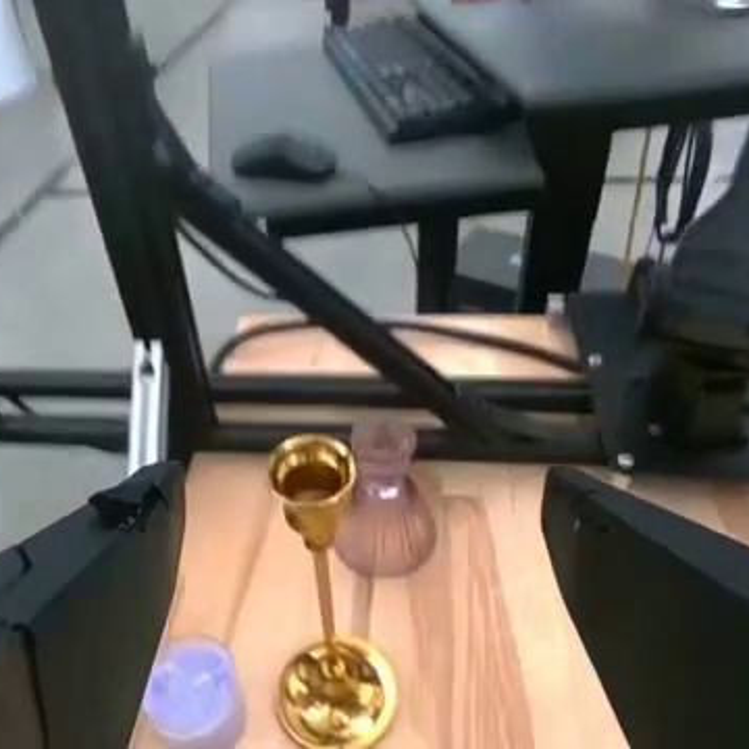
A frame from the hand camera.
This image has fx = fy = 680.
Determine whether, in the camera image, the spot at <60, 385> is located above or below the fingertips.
Above
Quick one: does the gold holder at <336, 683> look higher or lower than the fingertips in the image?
Lower
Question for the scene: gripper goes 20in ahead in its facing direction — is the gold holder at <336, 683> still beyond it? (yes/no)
No
